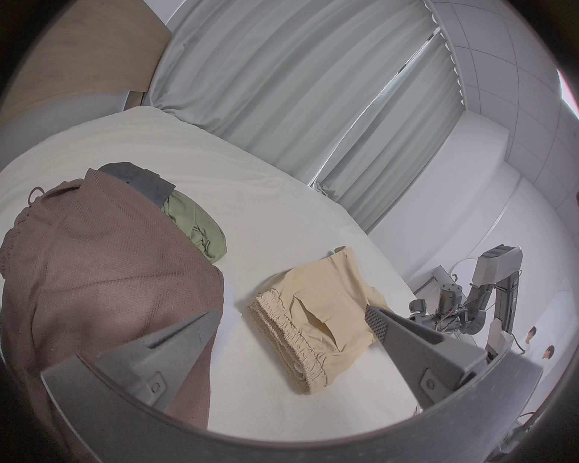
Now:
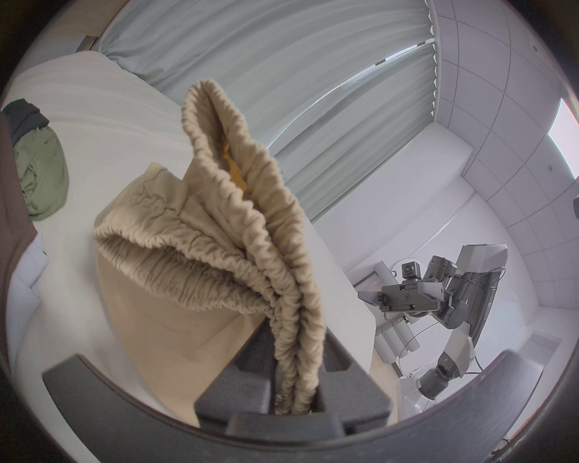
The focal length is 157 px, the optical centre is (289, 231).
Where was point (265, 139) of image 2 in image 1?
[316, 164]
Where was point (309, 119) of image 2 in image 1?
[352, 139]
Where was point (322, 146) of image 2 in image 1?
[368, 160]
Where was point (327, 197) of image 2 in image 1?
[379, 207]
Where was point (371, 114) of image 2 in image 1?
[406, 120]
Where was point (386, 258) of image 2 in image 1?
[444, 262]
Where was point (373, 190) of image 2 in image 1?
[422, 192]
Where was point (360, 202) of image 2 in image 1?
[412, 206]
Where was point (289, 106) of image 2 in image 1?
[333, 132]
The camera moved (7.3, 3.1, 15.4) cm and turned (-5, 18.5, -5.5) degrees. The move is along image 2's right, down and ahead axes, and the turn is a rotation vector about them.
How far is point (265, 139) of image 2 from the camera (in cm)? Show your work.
Match in image 1: (316, 164)
Lens distortion: too large to triangulate
Depth ≈ 111.3 cm
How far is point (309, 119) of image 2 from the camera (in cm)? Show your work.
Match in image 1: (352, 139)
Lens distortion: too large to triangulate
Depth ≈ 109.9 cm
